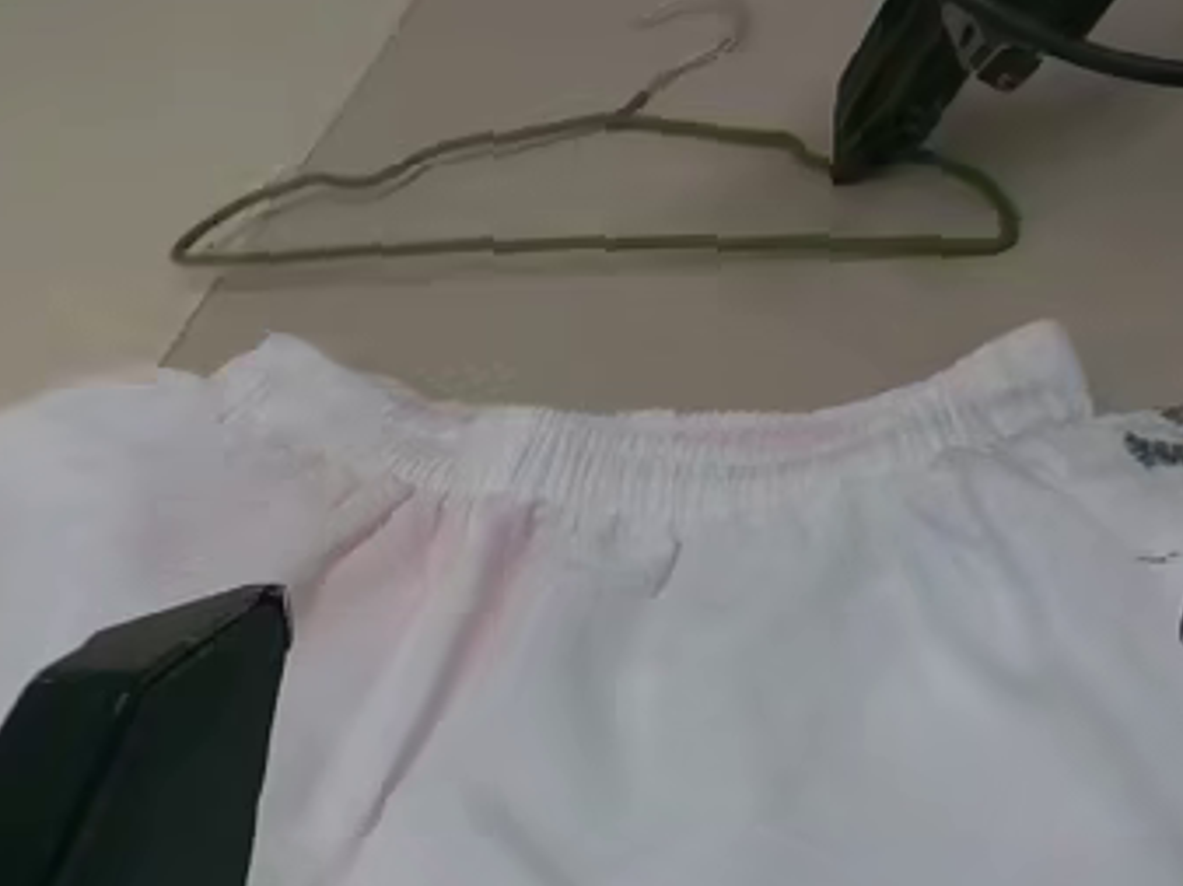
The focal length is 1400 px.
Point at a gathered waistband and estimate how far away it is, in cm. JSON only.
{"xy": [680, 467], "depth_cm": 33.0}
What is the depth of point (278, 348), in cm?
36.9
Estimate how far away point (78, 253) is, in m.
0.497
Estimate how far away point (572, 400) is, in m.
0.372
